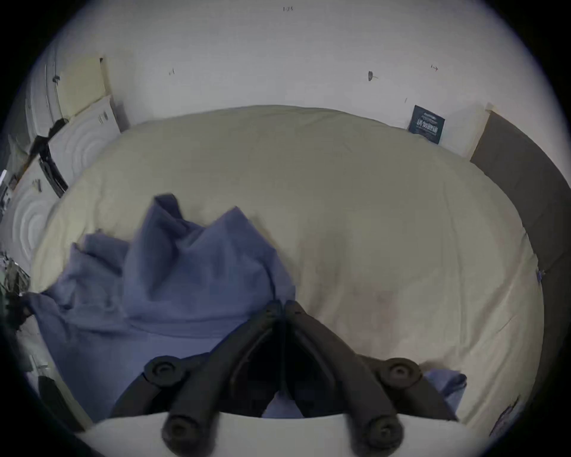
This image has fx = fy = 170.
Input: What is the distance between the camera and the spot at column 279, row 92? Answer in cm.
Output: It's roughly 57.7 centimeters from the lens.
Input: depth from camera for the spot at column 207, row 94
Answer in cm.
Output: That's 61.2 centimeters.
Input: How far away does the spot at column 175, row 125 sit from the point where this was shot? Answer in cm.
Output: Roughly 50.8 centimeters from the viewpoint.
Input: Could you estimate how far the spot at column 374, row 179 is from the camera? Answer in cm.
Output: Maybe 24.6 centimeters.
